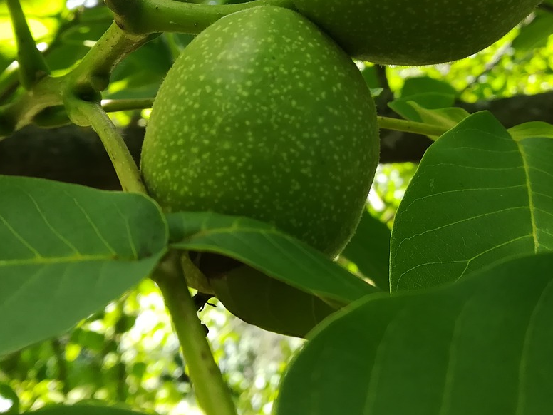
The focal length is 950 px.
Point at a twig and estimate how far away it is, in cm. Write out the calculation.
Location: (173, 11)
Opposite edges: (111, 11), (292, 7)
Size in pixels = sqrt((292 - 111)**2 + (11 - 7)**2) = 181 px
Physical size ~ 3.5 cm
Distance from the camera = focal length * physical size / size in pixels = 950 * 3.5 / 181 = 18.4 cm
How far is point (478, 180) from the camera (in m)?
0.16
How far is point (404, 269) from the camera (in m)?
0.15
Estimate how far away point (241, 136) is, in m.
0.16
